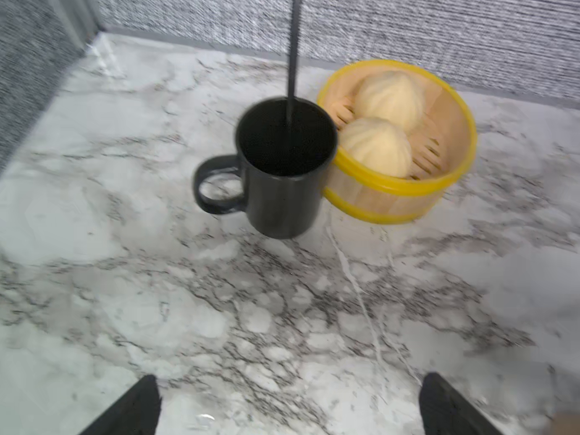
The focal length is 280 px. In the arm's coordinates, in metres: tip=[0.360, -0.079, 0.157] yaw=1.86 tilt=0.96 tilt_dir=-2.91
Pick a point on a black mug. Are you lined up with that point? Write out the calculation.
Black mug: at (286, 189)
Spot straight below the gripper: (269, 387)
Error right in the picture ≈ 0.007 m
Error up in the picture ≈ 0.121 m
Picture right, in the arm's axes = (cos(yaw), sin(yaw)) = (cos(1.86), sin(1.86)) = (-0.285, 0.958)
Picture up, in the arm's axes = (-sin(yaw), cos(yaw)) = (-0.958, -0.285)
Move = error right · picture right + error up · picture up = 0.007 · (-0.285, 0.958) + 0.121 · (-0.958, -0.285) = (-0.118, -0.028) m
Goal = tip + move = (0.360, -0.079) + (-0.118, -0.028) = (0.242, -0.107) m
Distance to move = √((-0.118)² + (-0.028)²) = 0.121 m
Lined up (within 0.02 m)? 0.121 ≥ 0.02, so no
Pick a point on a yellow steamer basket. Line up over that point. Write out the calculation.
Yellow steamer basket: at (417, 189)
Spot straight below the gripper: (269, 387)
Error right in the picture ≈ 0.124 m
Error up in the picture ≈ 0.144 m
Picture right, in the arm's axes = (cos(yaw), sin(yaw)) = (cos(1.86), sin(1.86)) = (-0.285, 0.958)
Picture up, in the arm's axes = (-sin(yaw), cos(yaw)) = (-0.958, -0.285)
Move = error right · picture right + error up · picture up = 0.124 · (-0.285, 0.958) + 0.144 · (-0.958, -0.285) = (-0.173, 0.078) m
Goal = tip + move = (0.360, -0.079) + (-0.173, 0.078) = (0.187, -0.001) m
Distance to move = √((-0.173)² + 0.078²) = 0.190 m
Lined up before moving (within 0.02 m)? 0.190 ≥ 0.02, so no
